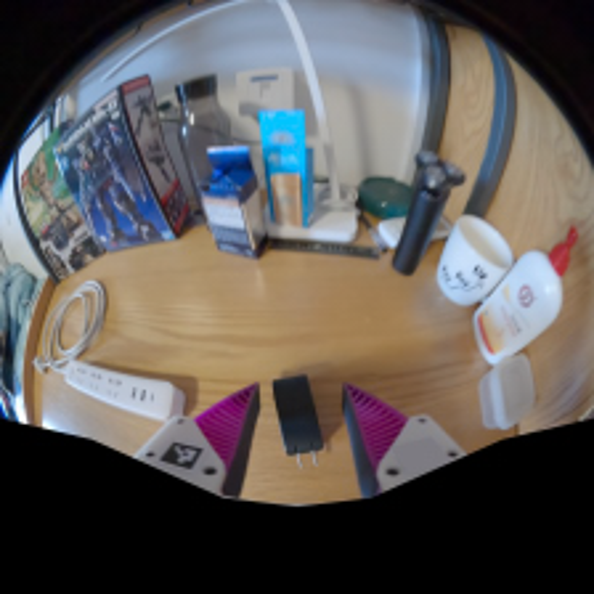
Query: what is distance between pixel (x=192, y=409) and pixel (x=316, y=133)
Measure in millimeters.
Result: approx 477 mm
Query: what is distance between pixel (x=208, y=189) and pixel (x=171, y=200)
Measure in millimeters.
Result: approx 133 mm
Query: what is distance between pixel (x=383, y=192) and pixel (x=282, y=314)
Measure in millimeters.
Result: approx 269 mm
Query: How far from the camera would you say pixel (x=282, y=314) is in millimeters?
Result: Close to 265 mm.
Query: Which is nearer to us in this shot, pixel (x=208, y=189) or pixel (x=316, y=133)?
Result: It looks like pixel (x=208, y=189) is nearer.
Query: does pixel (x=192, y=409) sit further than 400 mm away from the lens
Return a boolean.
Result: false
